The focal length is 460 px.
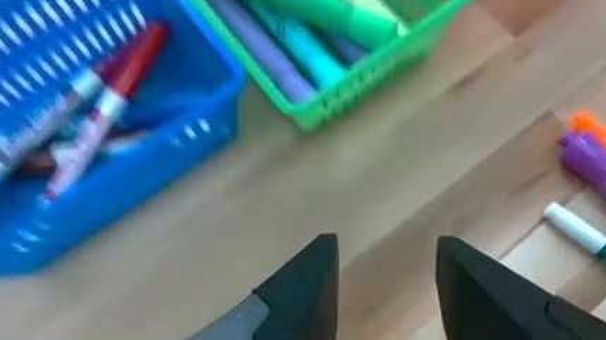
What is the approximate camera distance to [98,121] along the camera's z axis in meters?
0.237

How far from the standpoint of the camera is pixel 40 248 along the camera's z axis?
217 millimetres

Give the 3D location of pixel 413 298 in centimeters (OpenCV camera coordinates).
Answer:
(5.3, 6.1, 21.3)

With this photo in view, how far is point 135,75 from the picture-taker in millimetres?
248

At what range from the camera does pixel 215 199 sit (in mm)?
242

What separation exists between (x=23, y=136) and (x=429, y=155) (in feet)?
0.660

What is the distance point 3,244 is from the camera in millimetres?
193

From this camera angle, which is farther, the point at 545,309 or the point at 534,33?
the point at 534,33

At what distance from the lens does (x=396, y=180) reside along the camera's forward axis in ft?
0.769

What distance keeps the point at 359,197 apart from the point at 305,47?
85mm

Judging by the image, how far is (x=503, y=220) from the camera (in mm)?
221

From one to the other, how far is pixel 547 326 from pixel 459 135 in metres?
0.190

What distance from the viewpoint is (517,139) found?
235mm

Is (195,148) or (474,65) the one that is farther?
(474,65)

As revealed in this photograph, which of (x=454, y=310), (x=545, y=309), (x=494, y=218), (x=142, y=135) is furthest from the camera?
(x=142, y=135)

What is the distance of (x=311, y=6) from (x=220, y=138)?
0.082m

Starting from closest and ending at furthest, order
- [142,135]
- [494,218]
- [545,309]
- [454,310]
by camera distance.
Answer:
[545,309] → [454,310] → [494,218] → [142,135]

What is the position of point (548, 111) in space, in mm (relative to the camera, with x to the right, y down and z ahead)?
(134, -32, 238)

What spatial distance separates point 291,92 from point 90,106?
10.7 centimetres

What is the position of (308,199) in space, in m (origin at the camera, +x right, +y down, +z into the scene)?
(0.003, 0.015, 0.236)

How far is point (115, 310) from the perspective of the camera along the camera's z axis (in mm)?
227

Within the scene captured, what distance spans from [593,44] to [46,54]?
0.302 m
